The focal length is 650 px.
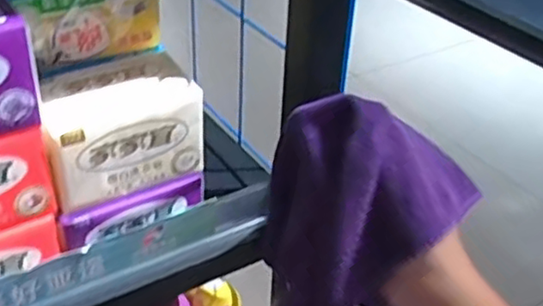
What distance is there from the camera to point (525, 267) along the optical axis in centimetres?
153.0

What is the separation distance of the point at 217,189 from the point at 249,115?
0.334ft

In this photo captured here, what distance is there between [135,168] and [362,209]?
0.501 feet

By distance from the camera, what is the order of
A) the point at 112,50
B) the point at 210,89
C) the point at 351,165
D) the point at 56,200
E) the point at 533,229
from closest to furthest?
1. the point at 351,165
2. the point at 56,200
3. the point at 112,50
4. the point at 210,89
5. the point at 533,229

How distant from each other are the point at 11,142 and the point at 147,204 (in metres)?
0.106

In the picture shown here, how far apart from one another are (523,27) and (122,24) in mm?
1746

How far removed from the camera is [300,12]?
0.435 meters

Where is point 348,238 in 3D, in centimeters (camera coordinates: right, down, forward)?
(4.3, 4.8, 37.1)

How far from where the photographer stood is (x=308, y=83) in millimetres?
459

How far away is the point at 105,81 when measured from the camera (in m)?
0.419

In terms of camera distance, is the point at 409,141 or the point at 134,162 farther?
the point at 134,162

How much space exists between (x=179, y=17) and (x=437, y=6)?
182.2 centimetres

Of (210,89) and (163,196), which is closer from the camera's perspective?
(163,196)

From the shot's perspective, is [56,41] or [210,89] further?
[210,89]

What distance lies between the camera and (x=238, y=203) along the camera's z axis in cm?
52.2

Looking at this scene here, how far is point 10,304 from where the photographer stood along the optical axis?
41.3 cm

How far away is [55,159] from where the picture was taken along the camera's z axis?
0.387 meters

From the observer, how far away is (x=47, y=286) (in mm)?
423

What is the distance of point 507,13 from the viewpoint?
202.0cm

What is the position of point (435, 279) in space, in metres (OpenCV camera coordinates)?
(0.090, 0.070, 0.370)

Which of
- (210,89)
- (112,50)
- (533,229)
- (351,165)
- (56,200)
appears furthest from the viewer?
(533,229)

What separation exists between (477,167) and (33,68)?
1.269 m

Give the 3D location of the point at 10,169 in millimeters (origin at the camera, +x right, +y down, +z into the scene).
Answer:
(-152, 10, 371)
